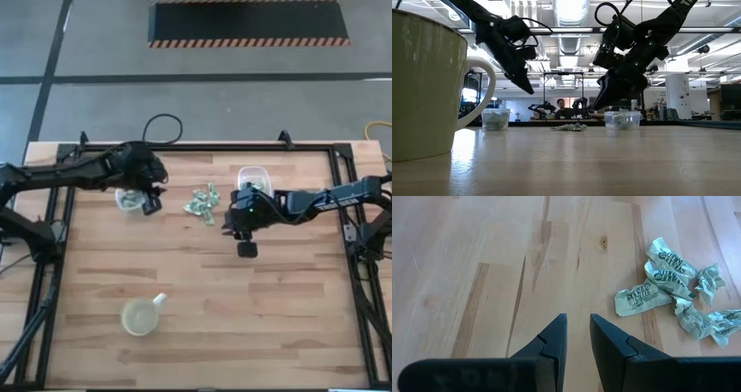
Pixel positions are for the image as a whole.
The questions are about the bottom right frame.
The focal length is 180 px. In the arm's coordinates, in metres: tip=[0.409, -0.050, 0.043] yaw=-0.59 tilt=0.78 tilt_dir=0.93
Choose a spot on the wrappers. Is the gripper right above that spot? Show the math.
Wrappers: pixel (676, 294)
Where the gripper would land: (574, 338)
Gap right in the picture ≈ 0.098 m
Gap up in the picture ≈ 0.042 m
Picture right, in the arm's axes = (cos(yaw), sin(yaw)) = (cos(-0.59), sin(-0.59)) = (0.831, -0.556)
Picture up, in the arm's axes = (-sin(yaw), cos(yaw)) = (0.556, 0.831)
Move = gap right * picture right + gap up * picture up = 0.098 * (0.831, -0.556) + 0.042 * (0.556, 0.831) = (0.105, -0.020) m
Goal = tip + move = (0.409, -0.050) + (0.105, -0.020) = (0.514, -0.070) m
Length of the move = sqrt(0.105^2 + (-0.020)^2) = 0.107 m
Lined up (within 0.02 m)? 0.107 >= 0.02, so no
